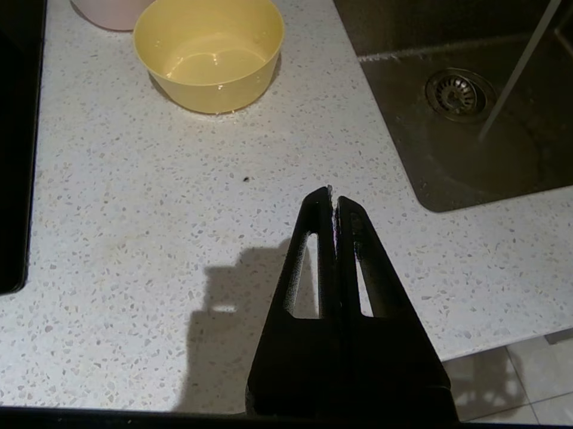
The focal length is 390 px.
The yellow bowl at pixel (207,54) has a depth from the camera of 0.351 m.
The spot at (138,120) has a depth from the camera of 0.321 m.
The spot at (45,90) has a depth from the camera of 0.331 m.
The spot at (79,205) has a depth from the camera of 0.288 m.
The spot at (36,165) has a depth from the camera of 0.301 m.
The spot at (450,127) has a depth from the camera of 0.585 m.
